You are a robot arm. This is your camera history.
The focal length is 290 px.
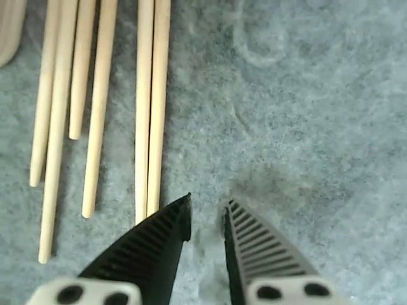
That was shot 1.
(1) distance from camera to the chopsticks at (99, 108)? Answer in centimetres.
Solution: 12.1
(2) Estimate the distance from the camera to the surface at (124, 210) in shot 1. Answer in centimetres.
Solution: 14.7
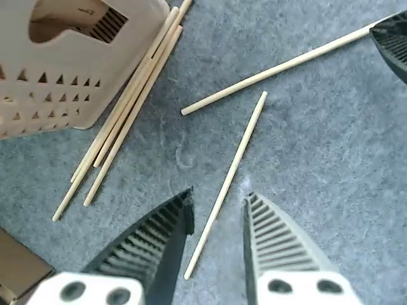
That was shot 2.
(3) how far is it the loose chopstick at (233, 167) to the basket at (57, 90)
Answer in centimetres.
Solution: 14.9
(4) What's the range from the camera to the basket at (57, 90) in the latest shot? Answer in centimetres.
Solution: 19.6
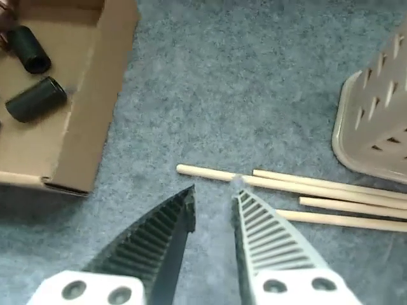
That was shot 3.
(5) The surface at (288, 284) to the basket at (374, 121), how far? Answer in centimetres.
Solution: 10.8
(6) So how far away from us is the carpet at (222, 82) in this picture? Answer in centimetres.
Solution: 20.9
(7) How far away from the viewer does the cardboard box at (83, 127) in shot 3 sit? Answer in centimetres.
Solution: 16.4
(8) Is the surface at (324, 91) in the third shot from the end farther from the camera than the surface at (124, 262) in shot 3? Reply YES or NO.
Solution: YES
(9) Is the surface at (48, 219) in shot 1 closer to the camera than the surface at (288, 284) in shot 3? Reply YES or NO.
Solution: NO
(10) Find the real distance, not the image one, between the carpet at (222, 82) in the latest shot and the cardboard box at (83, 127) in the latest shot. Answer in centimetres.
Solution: 10.1
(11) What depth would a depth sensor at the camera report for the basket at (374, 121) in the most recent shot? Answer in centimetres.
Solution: 14.5
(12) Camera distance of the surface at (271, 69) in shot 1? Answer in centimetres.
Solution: 11.9
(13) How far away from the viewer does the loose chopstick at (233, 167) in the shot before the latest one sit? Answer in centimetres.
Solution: 25.2
